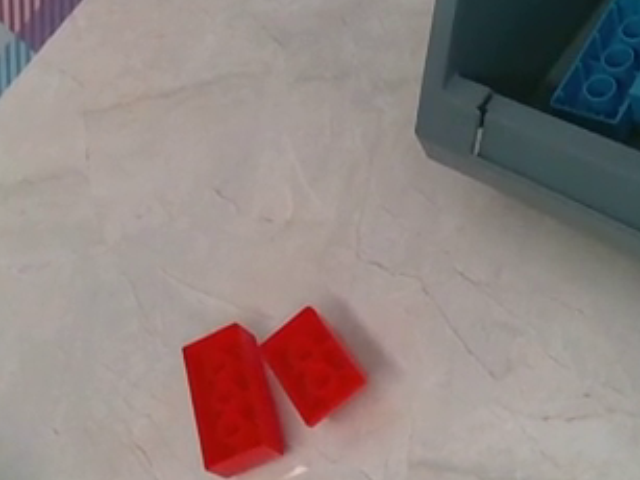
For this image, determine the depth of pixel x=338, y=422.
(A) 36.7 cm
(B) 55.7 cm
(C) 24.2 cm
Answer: A
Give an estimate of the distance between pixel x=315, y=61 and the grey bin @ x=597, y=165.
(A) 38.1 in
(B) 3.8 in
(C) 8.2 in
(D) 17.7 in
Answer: C
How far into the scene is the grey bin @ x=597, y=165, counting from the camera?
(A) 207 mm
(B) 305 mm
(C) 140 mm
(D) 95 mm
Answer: B
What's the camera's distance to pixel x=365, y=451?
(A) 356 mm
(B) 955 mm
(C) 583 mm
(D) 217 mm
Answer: A
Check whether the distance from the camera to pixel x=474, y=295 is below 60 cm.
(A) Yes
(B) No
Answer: A
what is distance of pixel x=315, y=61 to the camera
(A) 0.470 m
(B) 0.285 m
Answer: A
